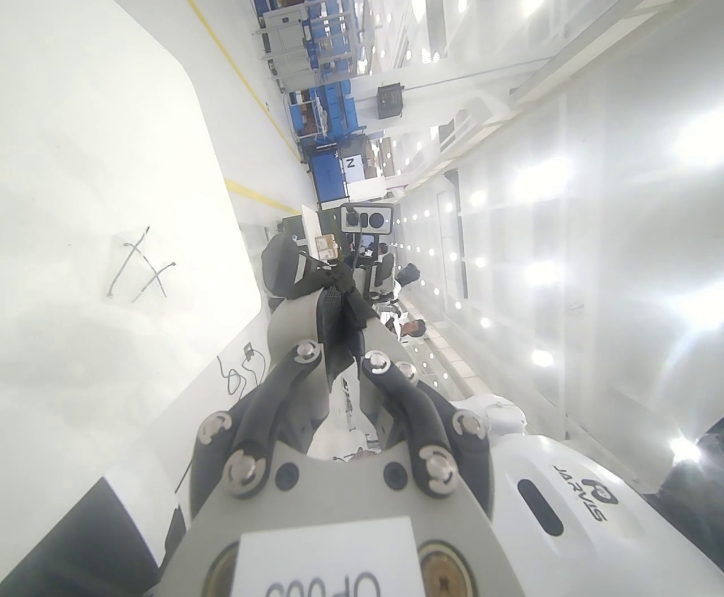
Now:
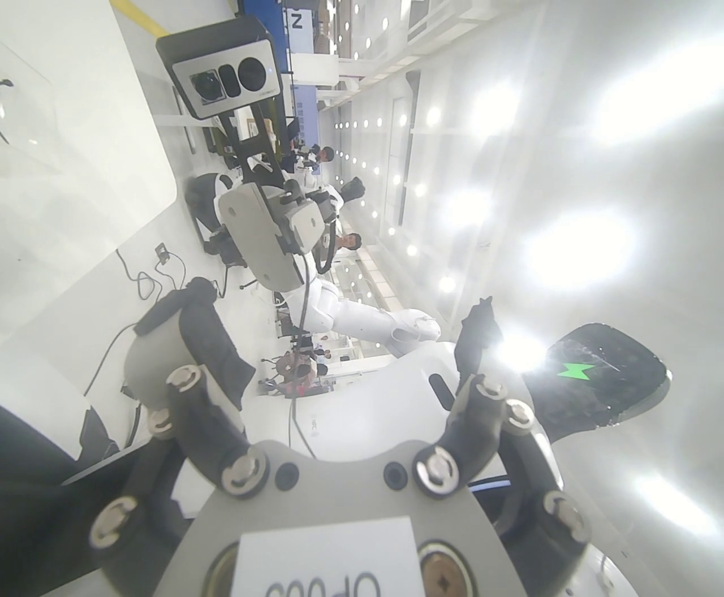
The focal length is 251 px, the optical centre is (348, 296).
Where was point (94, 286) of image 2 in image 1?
[197, 384]
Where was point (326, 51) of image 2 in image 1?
[374, 175]
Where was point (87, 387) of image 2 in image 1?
[178, 485]
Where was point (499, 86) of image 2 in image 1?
[539, 161]
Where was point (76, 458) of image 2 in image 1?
[158, 563]
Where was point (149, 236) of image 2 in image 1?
[241, 339]
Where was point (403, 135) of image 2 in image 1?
[451, 219]
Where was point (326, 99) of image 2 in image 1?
hidden
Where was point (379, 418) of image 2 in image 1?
hidden
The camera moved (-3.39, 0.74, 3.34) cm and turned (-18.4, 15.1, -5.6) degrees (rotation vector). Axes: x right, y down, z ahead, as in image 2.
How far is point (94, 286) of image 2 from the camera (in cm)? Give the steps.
In image 1: (197, 384)
Lens distortion: small
With the camera's turn undone = (197, 384) rotated by (18.4, -15.1, 5.6) degrees = (94, 289)
Disparity in y = 289 - 286 = 3 px, too small to triangulate
Depth by eye ≈ 107.9 cm
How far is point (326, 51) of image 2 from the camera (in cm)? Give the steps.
In image 1: (374, 175)
Lens distortion: small
With the camera's turn undone = (374, 175) rotated by (18.4, -15.1, 5.6) degrees = (324, 53)
Disparity in x = 324 - 326 = -2 px, too small to triangulate
Depth by eye ≈ 551.3 cm
